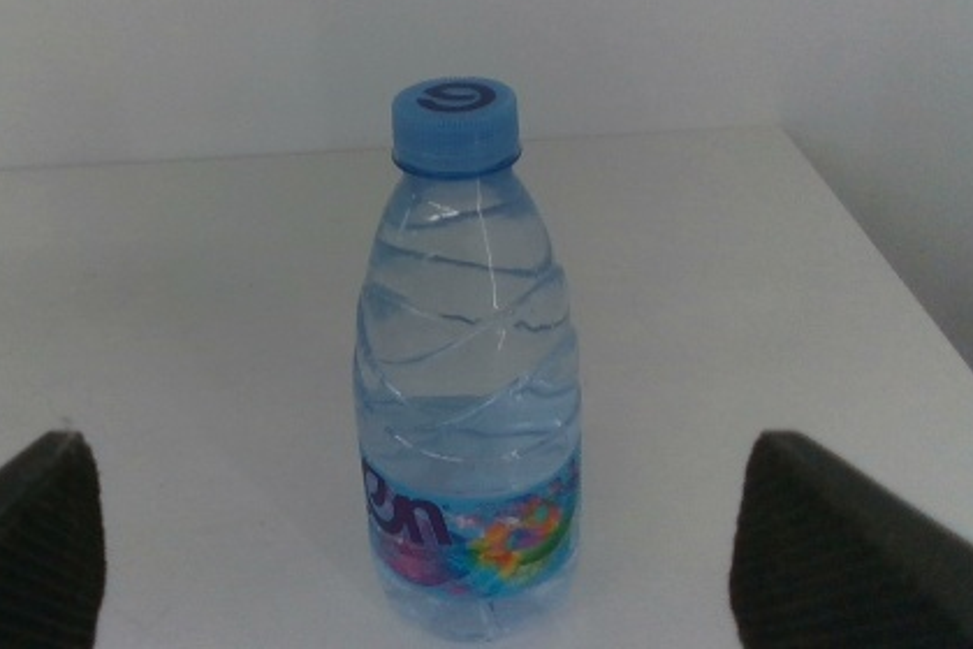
Grasp planning: width of the blue cap at pixel (x=452, y=112) (cm)?
2.9
